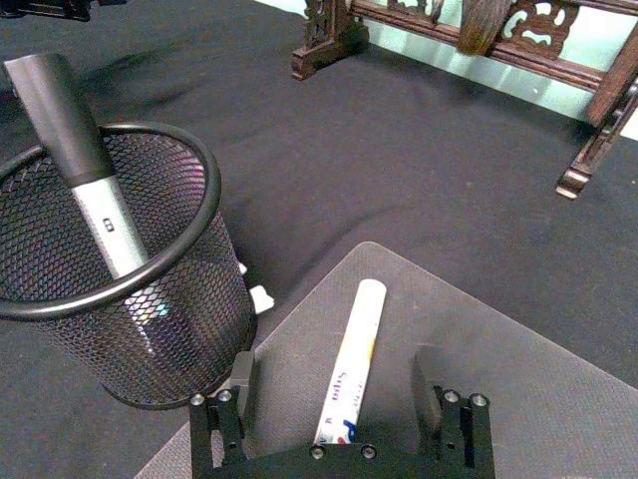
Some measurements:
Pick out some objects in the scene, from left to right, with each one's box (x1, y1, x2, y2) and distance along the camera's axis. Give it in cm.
1. black mesh pen holder: [0, 124, 256, 409], 13.8 cm
2. white marker: [4, 54, 168, 354], 13.5 cm
3. gray mat: [138, 242, 638, 479], 17.2 cm
4. small white object: [249, 285, 274, 314], 21.4 cm
5. carved wooden brush stand: [292, 0, 638, 200], 26.8 cm
6. white marker: [314, 279, 387, 444], 16.5 cm

